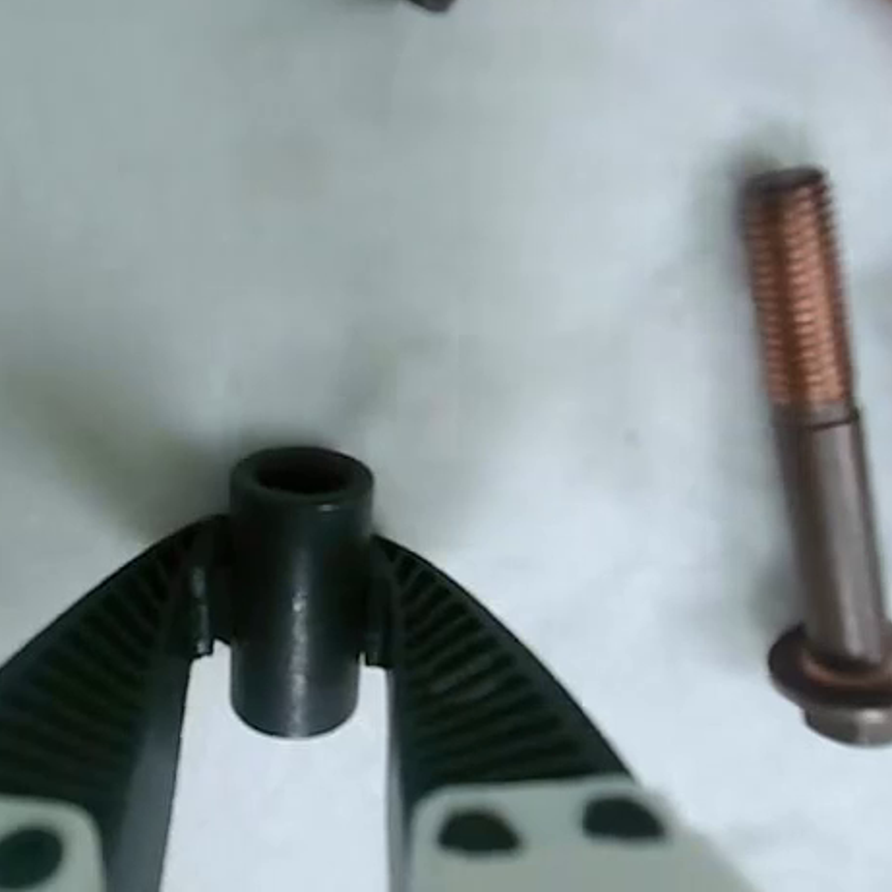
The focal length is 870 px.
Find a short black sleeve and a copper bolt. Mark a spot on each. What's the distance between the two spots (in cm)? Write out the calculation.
Short black sleeve: pixel (302, 525), depth ≈ 11.2 cm
Copper bolt: pixel (829, 465), depth ≈ 11.4 cm
Difference across the image ≈ 6.9 cm
Depth difference = 11.4 - 11.2 = 0.2 cm
Total distance = √(difference across the image² + depth difference²) = √(6.9² + 0.2²) = 6.9 cm
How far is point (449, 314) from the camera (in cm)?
11.9
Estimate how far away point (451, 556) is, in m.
0.134
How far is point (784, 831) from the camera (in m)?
0.155
